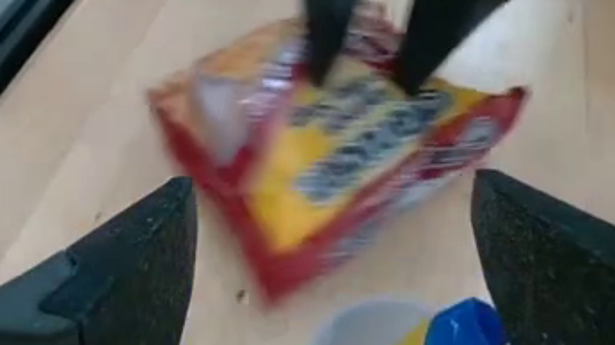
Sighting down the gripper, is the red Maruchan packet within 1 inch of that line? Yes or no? no
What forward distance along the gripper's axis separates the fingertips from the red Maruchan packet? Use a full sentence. Depth-wise, along the approach, the red Maruchan packet lies in front of the fingers by 4.1 inches.
